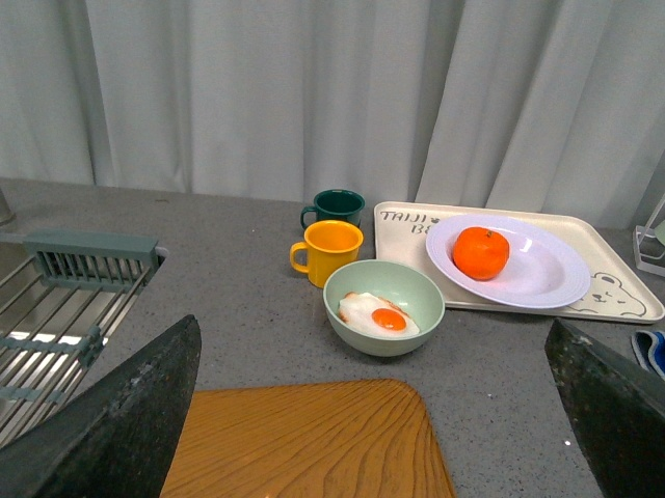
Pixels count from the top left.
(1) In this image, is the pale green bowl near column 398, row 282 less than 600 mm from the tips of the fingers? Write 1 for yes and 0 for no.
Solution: 1
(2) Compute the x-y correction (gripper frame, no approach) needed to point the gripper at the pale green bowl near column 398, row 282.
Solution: right 73 mm, down 220 mm
